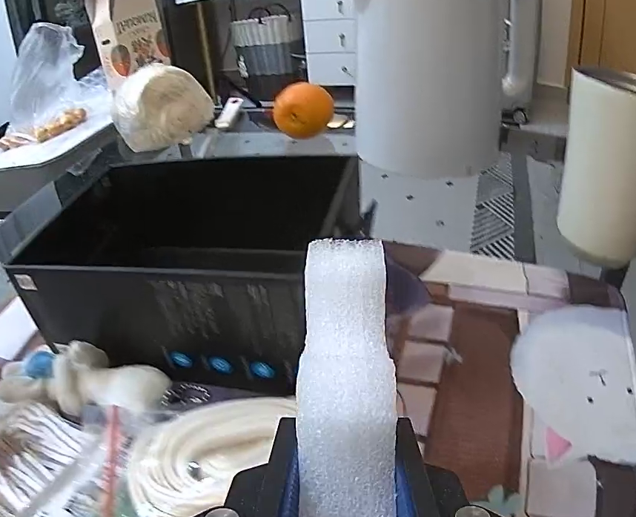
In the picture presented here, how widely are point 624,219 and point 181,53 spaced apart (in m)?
2.364

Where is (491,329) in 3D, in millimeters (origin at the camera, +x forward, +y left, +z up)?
(239, -97, -38)

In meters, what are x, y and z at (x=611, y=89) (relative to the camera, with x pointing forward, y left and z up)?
(0.210, -0.165, 0.104)

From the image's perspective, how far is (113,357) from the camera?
22.7cm

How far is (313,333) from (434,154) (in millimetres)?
314

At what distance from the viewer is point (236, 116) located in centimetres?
59.0

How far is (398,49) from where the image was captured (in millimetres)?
351

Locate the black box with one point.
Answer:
[189,268]

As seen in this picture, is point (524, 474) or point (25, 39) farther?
point (25, 39)

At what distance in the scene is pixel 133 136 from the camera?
0.513 metres

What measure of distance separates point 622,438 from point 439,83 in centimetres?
30.2

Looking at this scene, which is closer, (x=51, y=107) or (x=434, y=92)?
(x=434, y=92)

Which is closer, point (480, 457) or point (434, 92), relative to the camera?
point (480, 457)

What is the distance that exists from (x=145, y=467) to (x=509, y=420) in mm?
163

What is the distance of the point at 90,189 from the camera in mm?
275

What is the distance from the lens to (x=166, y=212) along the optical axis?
0.303 m

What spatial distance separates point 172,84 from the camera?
520 millimetres

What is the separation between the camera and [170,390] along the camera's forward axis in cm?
20.9
